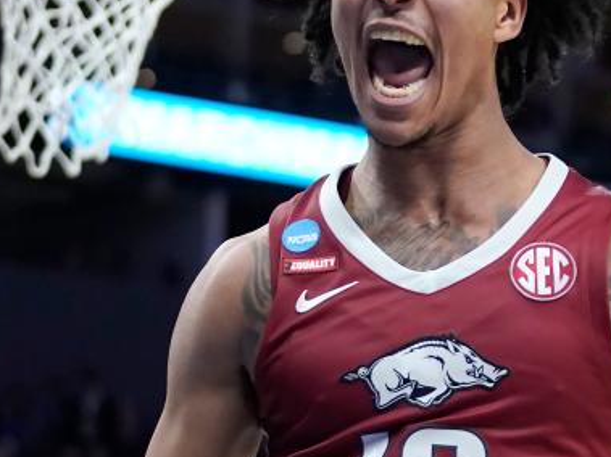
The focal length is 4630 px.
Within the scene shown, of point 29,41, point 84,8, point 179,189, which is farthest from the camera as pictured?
point 179,189

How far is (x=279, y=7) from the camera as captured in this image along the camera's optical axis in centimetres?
4689

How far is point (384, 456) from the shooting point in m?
6.58

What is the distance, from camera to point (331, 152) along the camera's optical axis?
45273 mm

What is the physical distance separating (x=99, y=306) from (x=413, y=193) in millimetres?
38911

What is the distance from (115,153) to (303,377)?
36.0 m

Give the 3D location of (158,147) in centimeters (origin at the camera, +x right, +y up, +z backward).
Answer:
(-136, 76, -4308)

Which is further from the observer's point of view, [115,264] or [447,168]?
[115,264]

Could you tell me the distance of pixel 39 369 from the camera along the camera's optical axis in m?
45.1

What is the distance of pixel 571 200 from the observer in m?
6.95

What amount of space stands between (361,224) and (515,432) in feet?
1.97

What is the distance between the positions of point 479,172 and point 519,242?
0.89 ft

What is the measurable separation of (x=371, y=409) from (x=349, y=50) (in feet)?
1.98

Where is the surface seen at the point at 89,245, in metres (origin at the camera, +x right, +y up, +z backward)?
(-2.31, -0.18, -49.74)

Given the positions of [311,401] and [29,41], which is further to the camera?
[29,41]

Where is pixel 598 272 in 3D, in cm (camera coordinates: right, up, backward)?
(43, -6, -670)

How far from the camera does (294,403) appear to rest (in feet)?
22.2

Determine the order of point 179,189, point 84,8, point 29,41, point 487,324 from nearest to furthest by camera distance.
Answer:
point 487,324 < point 29,41 < point 84,8 < point 179,189

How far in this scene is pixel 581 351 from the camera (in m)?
6.61

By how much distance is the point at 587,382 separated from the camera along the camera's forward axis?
6.61 m

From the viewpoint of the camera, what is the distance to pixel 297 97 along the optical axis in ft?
147

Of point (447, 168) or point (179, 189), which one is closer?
point (447, 168)

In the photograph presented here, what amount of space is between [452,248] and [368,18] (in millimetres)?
365
